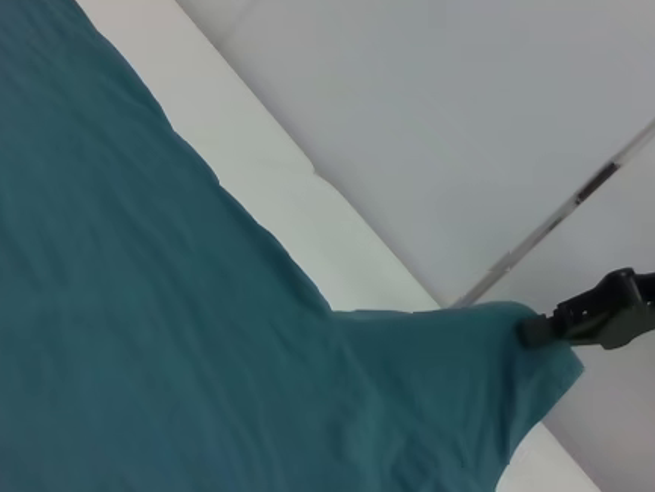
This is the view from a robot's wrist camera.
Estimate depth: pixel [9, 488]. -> ~0.29 meters
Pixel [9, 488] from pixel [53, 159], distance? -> ~0.23 meters
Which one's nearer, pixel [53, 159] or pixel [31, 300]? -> Pixel [31, 300]
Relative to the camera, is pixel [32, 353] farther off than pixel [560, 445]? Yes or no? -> No
